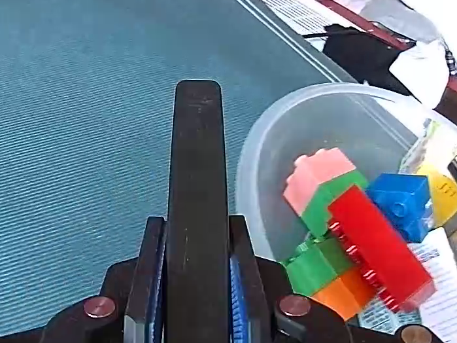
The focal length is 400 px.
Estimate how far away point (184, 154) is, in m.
0.12
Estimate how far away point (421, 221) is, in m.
0.18
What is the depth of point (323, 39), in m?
0.64
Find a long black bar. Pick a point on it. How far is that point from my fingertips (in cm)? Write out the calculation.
Where the fingertips would meet: pixel (189, 231), depth ≈ 13.1 cm
Long black bar: pixel (199, 245), depth ≈ 10.0 cm
Forward = object depth - fingertip depth = 10.0 - 13.1 = -3.1 cm
Right of the fingertips ≈ 0.3 cm
Down from the fingertips ≈ -0.4 cm
Total distance = sqrt(forward^2 + right^2 + down^2) = sqrt((-3.1)^2 + 0.3^2 + (-0.4)^2) = 3.1 cm
